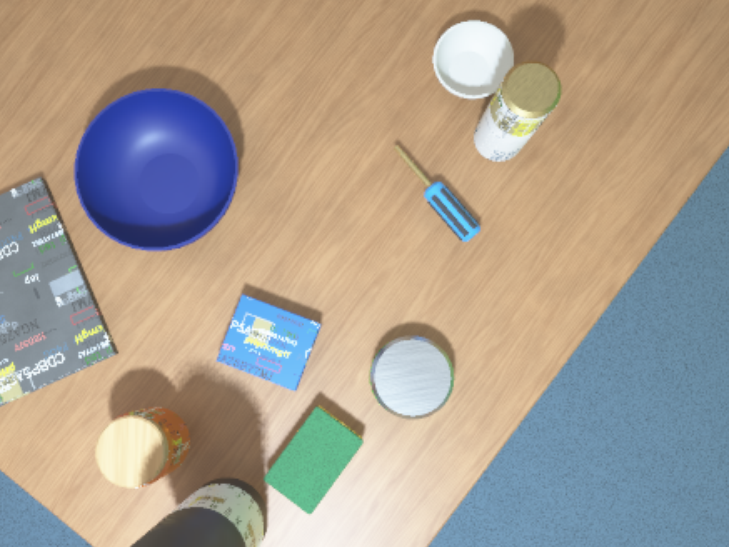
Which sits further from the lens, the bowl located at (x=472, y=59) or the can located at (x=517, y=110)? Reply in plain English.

Comparing how far the can located at (x=517, y=110) and the bowl located at (x=472, y=59) are from the camera, the farther is the bowl.

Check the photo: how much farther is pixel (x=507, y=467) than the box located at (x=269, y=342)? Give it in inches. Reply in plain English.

The additional distance from the camera to pixel (x=507, y=467), beyond the box located at (x=269, y=342), is 29.4 inches.

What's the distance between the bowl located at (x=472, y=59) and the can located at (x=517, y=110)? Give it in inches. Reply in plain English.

The straight-line distance between the bowl located at (x=472, y=59) and the can located at (x=517, y=110) is 6.6 inches.

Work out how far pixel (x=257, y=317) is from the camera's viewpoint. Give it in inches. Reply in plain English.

Seen from the camera, pixel (x=257, y=317) lies at a depth of 27.3 inches.

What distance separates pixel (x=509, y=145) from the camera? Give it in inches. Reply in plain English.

The distance from the camera to pixel (x=509, y=145) is 27.6 inches.

